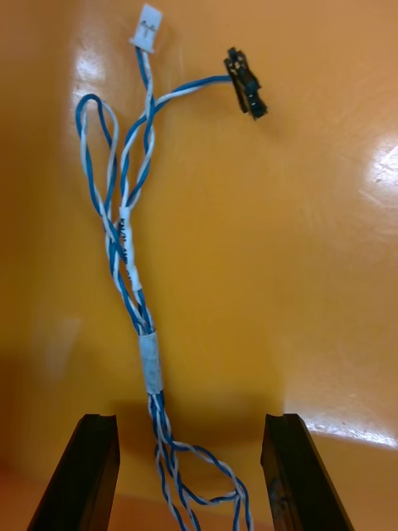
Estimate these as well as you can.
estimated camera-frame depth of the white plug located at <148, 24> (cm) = 7.4
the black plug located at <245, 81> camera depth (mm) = 68
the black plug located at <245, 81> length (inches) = 0.6
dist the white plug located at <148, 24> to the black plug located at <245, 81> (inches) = 1.1
